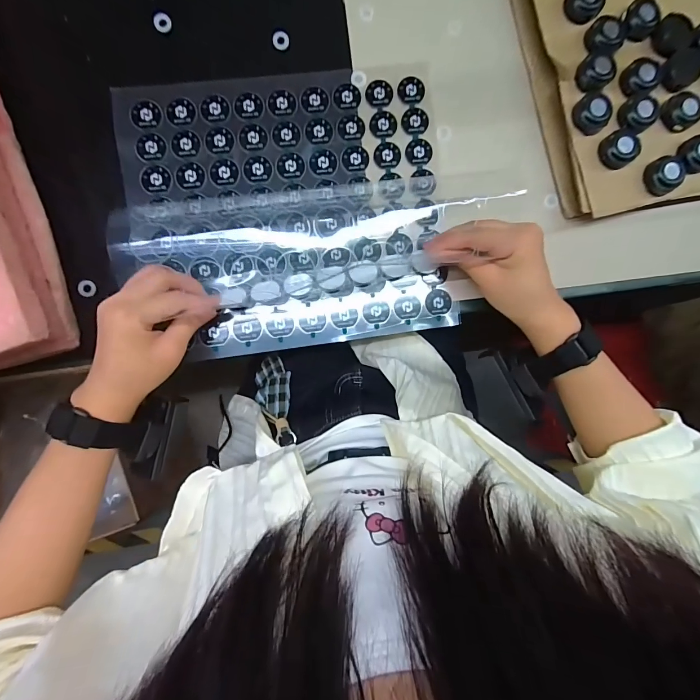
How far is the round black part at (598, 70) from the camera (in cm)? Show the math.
Opposite edges: (575, 73), (616, 72)
True size ≈ 3.5 cm
Size in pixels = √((616 − 575)² + (73 − 72)²) = 41 px
Focal length ≈ 350 px
Depth = focal length × true size / size in pixels = 350 × 3.5 / 41 = 29.9 cm
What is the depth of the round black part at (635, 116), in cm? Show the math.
Opposite edges: (616, 114), (659, 114)
True size ≈ 3.6 cm
Size in pixels = 659 − 616 = 43 px
Depth = focal length × true size / size in pixels = 350 × 3.6 / 43 = 29.3 cm
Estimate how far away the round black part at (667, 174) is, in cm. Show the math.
Opposite edges: (644, 186), (683, 165)
True size ≈ 3.8 cm
Size in pixels = √((683 − 644)² + (186 − 165)²) = 44 px
Depth = focal length × true size / size in pixels = 350 × 3.8 / 44 = 30.2 cm
